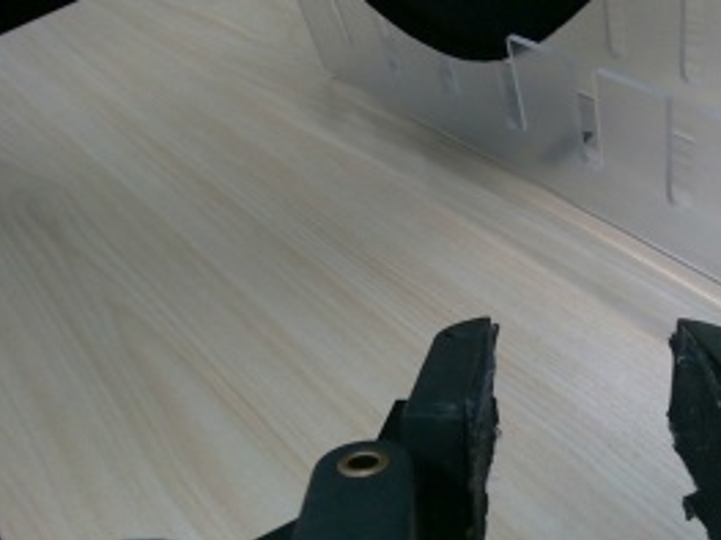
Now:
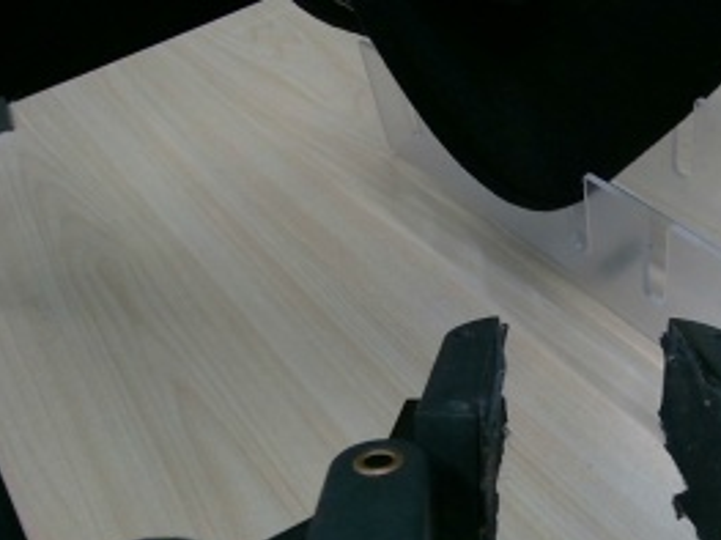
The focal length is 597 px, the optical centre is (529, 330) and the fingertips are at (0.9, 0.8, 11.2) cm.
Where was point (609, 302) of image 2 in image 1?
[553, 186]
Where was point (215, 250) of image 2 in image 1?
[150, 181]
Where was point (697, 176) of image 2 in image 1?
[631, 52]
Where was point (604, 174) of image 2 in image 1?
[532, 33]
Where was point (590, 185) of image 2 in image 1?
[516, 45]
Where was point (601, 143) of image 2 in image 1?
[530, 8]
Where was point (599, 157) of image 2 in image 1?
[522, 21]
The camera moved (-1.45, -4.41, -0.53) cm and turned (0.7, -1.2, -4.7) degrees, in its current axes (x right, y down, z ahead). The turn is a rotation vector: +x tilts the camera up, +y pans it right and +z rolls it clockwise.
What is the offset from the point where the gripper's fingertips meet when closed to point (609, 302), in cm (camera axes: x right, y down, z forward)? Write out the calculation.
In image 1: (553, 186)
Lens distortion: small
Without the rotation = (553, 186) rotated by (-0.7, 1.2, 4.7) degrees = (577, 196)
Parallax in y = 196 − 302 = -106 px
Pixels from centre = 196 − 330 = -134 px
Depth = (focal length × move down − pixels from centre × move ahead) / parallax = (597 × (-4.41) − (-134) × (-0.53)) / (-106) = (-2632.77 − 71.02) / (-106) = -2703.79 / (-106) = 25.5 cm
Right of the camera = (x − centre x) × depth / focal length = (609 − 529) × 25.5 / 597 = 3.4 cm
Down from the camera = (y − centre y) × depth / focal length = (302 − 330) × 25.5 / 597 = -1.2 cm
Offset = (right, down, depth) − fingertips = (3.4, -1.2, 25.5) − (0.9, 0.8, 11.2) = (2.5, -2.0, 14.3) cm
Between the fingers? no
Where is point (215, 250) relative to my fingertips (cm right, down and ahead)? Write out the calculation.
In image 1: (150, 181)
Lens distortion: small
Without the rotation = (150, 181) rotated by (-0.7, 1.2, 4.7) degrees = (181, 161)
Parallax in y = 161 − 250 = -89 px
Pixels from centre = 161 − 330 = -169 px
Depth = (focal length × move down − pixels from centre × move ahead) / parallax = (597 × (-4.41) − (-169) × (-0.53)) / (-89) = (-2632.77 − 89.57) / (-89) = -2722.34 / (-89) = 30.6 cm
Right of the camera = (x − centre x) × depth / focal length = (215 − 529) × 30.6 / 597 = -16.1 cm
Down from the camera = (y − centre y) × depth / focal length = (250 − 330) × 30.6 / 597 = -4.1 cm
Offset = (right, down, depth) − fingertips = (-16.1, -4.1, 30.6) − (0.9, 0.8, 11.2) = (-17.0, -4.9, 19.4) cm
Between the fingers? no
